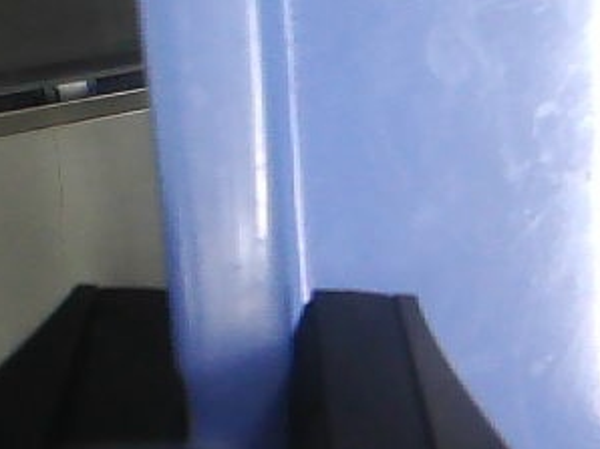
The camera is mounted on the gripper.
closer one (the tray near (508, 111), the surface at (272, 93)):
surface at (272, 93)
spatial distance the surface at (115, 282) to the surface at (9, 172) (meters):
0.175
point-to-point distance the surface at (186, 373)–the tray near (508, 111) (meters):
0.081
